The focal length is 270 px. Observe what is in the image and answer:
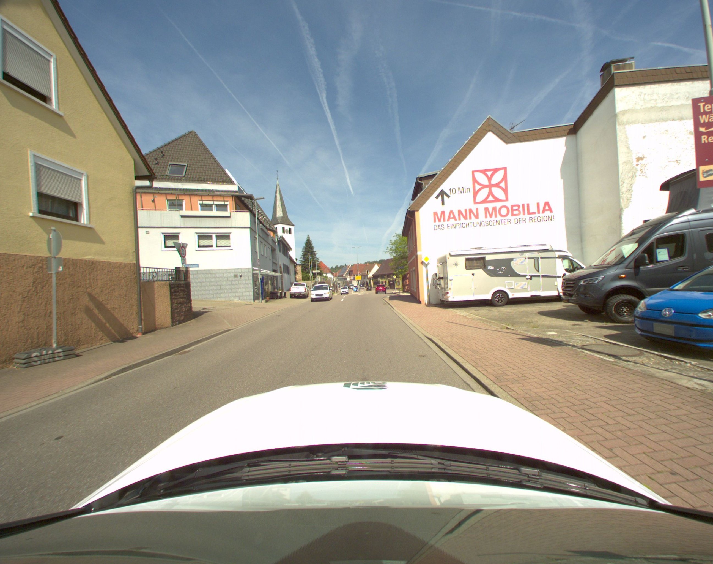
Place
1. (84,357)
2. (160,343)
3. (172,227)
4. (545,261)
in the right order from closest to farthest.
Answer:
(84,357) < (160,343) < (545,261) < (172,227)

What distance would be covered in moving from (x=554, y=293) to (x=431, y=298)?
735 cm

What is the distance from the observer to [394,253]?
131 ft

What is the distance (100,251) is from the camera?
7.68 meters

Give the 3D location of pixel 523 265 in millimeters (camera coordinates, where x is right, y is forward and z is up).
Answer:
(7900, 12983, 710)

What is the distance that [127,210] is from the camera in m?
8.70

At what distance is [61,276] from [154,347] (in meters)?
2.71

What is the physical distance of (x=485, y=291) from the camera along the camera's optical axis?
13.1 m

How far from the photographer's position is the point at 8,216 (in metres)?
5.69

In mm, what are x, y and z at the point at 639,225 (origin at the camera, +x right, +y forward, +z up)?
(7915, 7608, 1552)

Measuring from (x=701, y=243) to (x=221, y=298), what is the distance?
23.7 m

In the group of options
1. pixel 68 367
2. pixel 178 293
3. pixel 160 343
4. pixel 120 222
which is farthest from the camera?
pixel 178 293

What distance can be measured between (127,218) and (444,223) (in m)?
14.8

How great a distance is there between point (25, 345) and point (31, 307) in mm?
806

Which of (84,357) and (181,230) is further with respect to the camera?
(181,230)

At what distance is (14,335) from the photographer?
224 inches

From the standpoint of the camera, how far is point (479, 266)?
12255 mm

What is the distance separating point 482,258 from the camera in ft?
43.2

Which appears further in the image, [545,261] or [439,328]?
[545,261]

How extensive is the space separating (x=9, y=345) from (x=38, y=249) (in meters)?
2.14

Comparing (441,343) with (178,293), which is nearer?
(441,343)

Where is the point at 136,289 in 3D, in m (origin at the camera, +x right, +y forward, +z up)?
(-7.44, 8.81, -0.31)

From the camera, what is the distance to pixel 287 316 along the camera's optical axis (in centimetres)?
1312
